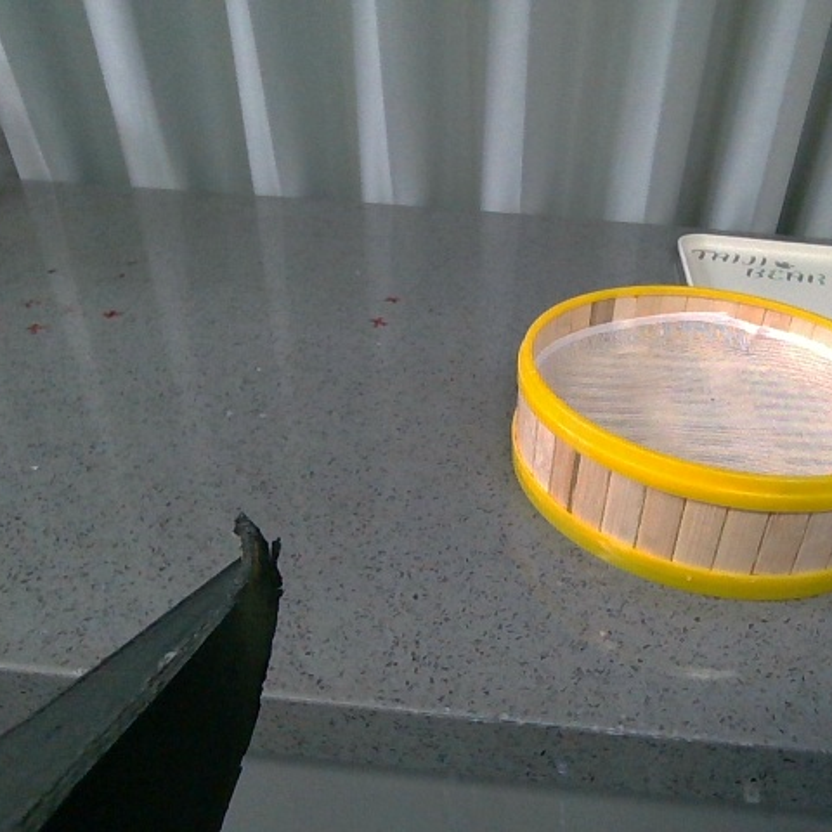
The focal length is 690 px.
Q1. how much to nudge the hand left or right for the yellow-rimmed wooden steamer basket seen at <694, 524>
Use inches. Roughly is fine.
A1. 3 in right

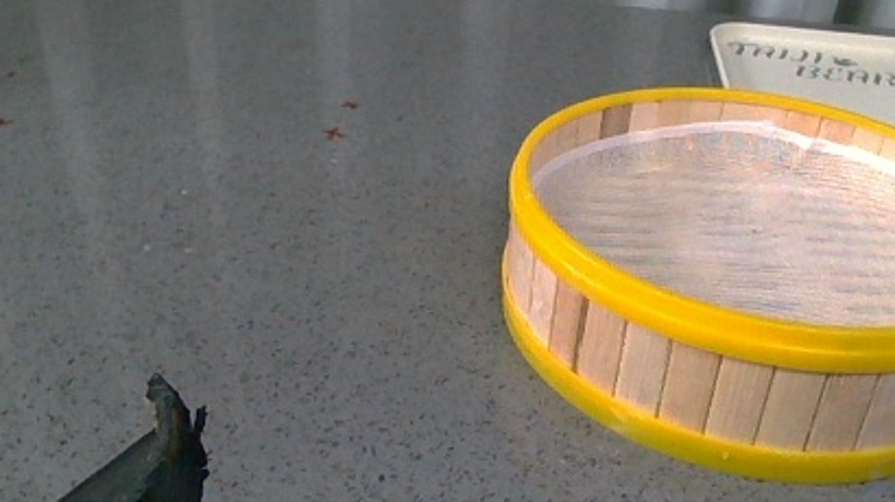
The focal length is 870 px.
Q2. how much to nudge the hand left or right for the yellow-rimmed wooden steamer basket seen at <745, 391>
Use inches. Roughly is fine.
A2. 3 in right

